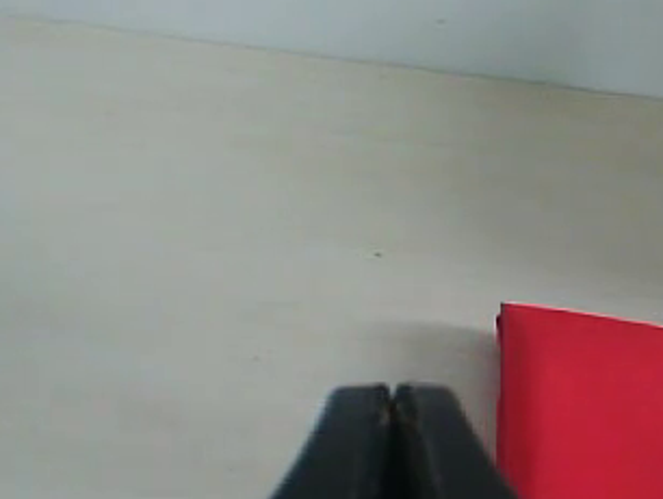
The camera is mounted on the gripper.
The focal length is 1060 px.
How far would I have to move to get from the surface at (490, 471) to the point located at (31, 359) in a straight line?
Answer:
35.6 cm
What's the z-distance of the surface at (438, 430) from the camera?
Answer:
10.5 cm
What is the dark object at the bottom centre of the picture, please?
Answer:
The gripper's jaws
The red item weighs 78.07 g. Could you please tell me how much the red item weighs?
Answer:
78.07 g
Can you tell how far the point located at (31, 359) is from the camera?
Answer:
42.8 cm
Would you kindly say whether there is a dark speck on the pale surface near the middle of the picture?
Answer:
Yes, there is
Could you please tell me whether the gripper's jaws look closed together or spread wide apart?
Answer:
Closed together
